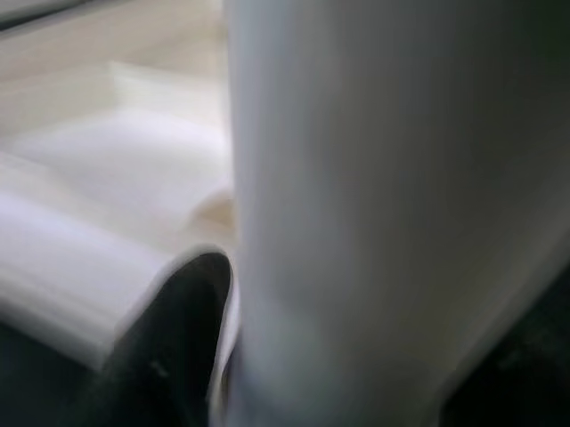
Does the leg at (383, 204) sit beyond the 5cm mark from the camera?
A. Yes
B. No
A
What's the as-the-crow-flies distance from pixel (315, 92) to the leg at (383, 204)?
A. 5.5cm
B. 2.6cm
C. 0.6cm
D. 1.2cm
B
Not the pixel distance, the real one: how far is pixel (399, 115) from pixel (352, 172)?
1.3cm
